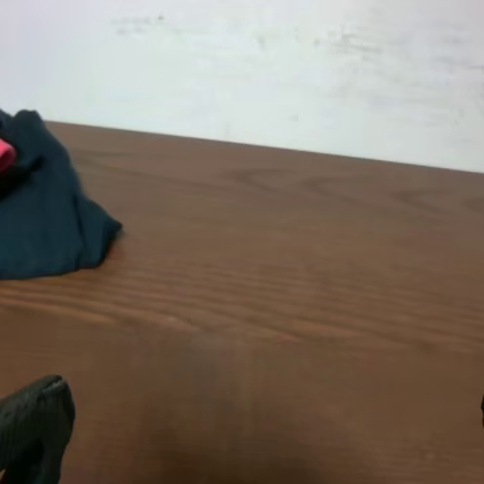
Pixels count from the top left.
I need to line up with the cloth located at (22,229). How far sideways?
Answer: 20.0 cm to the left
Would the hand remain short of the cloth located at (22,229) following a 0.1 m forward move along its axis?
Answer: yes
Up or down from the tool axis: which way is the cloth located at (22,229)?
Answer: down
